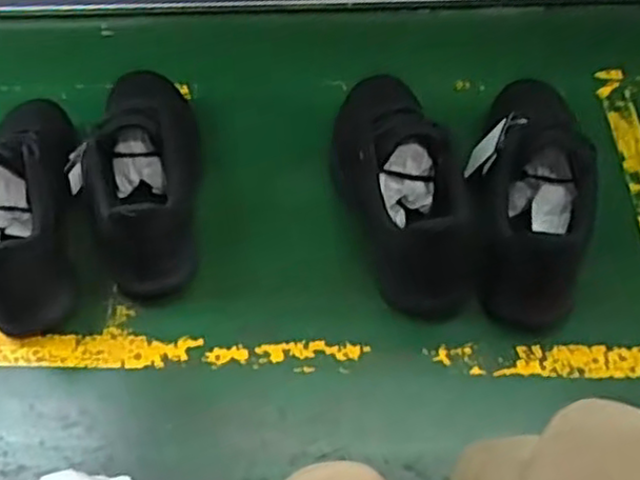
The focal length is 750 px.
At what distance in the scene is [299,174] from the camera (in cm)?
96.6

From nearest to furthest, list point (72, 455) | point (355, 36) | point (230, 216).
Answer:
1. point (72, 455)
2. point (230, 216)
3. point (355, 36)

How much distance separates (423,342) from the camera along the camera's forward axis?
0.789m

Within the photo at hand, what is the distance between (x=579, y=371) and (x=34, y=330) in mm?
568

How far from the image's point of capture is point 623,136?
3.193ft

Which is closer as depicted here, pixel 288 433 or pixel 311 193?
pixel 288 433

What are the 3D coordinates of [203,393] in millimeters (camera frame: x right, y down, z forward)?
(-119, 157, 760)

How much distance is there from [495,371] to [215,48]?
663mm

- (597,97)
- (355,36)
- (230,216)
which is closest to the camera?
(230,216)

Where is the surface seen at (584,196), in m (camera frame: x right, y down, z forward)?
(0.274, -0.045, 0.785)

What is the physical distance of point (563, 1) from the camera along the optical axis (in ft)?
3.491

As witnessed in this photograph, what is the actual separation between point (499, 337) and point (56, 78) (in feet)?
2.381

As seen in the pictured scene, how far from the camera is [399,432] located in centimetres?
75.0

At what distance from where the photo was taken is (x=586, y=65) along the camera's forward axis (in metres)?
1.057

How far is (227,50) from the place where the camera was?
45.06 inches

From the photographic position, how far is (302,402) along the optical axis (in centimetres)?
75.2

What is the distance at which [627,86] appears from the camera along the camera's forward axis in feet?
3.433

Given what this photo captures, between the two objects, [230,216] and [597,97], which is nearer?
[230,216]

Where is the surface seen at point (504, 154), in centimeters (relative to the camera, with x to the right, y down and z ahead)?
(19.8, -9.2, 80.9)

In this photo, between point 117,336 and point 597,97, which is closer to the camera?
point 117,336

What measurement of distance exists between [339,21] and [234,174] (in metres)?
0.327

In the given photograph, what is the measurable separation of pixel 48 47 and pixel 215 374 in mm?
626

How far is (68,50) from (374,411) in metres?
0.727
